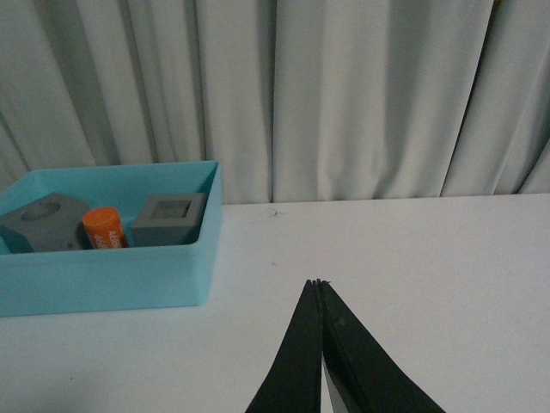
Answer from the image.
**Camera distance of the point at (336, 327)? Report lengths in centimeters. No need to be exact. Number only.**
8

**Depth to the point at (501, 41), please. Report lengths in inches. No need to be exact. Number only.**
19

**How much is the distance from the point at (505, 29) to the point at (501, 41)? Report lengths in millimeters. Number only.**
16

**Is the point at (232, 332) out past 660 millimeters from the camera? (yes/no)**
No.

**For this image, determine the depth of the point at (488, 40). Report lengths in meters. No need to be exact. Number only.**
0.50

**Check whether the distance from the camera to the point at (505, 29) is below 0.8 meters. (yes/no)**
Yes.

